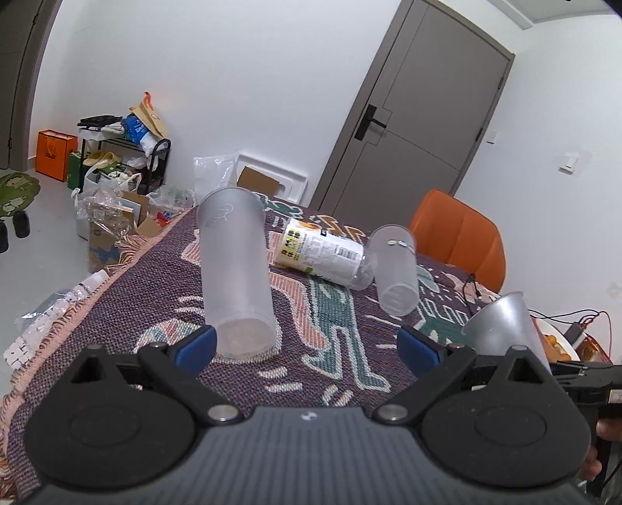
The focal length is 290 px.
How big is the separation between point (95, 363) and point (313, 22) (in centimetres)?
187.7

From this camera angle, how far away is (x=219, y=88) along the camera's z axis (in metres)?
1.476

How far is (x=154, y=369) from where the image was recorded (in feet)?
0.245

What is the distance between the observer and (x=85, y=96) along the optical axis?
53.51 inches

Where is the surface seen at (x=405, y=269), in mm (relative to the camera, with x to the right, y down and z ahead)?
(137, 14, 391)

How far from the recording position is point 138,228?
1100 millimetres

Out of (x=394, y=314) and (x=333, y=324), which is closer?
(x=333, y=324)

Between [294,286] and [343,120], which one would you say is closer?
[294,286]

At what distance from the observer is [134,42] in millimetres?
1229

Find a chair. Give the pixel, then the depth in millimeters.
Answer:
[459,237], 929 millimeters

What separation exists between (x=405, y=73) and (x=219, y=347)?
1814 millimetres

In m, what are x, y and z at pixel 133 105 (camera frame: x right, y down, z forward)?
(-1.165, -1.028, 1.464)

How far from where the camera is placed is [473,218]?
935 mm

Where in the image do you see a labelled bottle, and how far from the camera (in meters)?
(322, 253), 0.354 meters

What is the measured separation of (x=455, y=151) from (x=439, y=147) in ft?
0.395

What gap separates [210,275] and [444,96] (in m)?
1.865

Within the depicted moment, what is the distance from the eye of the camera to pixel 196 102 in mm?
1507

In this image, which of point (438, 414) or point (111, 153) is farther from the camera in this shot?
point (111, 153)

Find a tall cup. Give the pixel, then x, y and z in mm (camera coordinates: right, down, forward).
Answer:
(237, 276), at (-58, 14, 232)

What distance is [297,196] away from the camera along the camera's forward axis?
5.828 ft

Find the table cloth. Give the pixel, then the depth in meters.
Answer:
(155, 295), 0.248 meters
